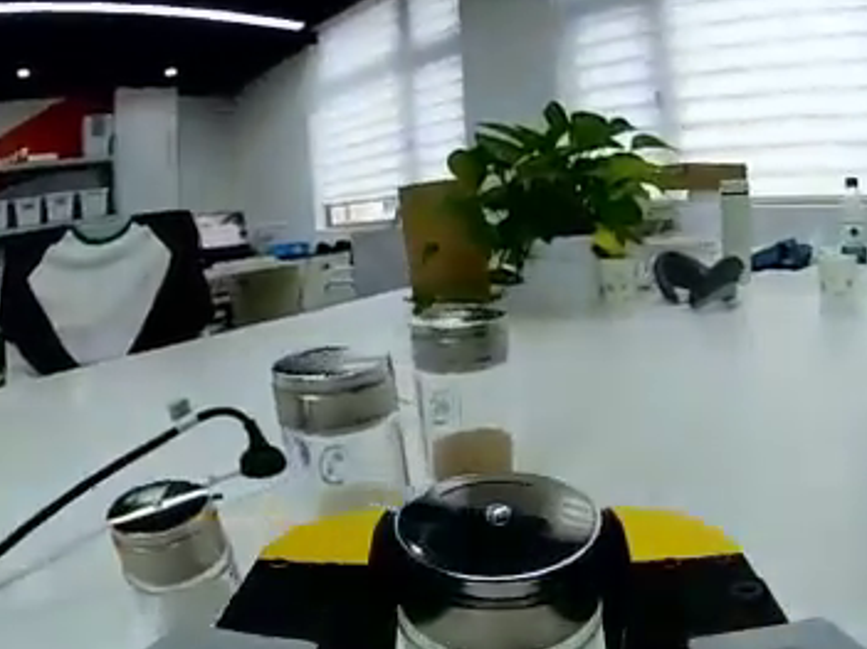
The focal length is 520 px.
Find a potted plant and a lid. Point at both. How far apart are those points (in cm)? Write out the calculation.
Potted plant: at (549, 196), depth ≈ 85.5 cm
Lid: at (455, 339), depth ≈ 27.0 cm
Difference across the image ≈ 20.2 cm
Depth difference = 85.5 − 27.0 = 58.5 cm
Total distance = √(difference across the image² + depth difference²) = √(20.2² + 58.5²) = 61.9 cm
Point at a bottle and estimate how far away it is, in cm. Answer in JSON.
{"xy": [850, 213], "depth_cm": 94.0}
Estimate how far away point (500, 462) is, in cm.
28.7
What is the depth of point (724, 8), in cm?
205.0
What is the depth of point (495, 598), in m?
0.083
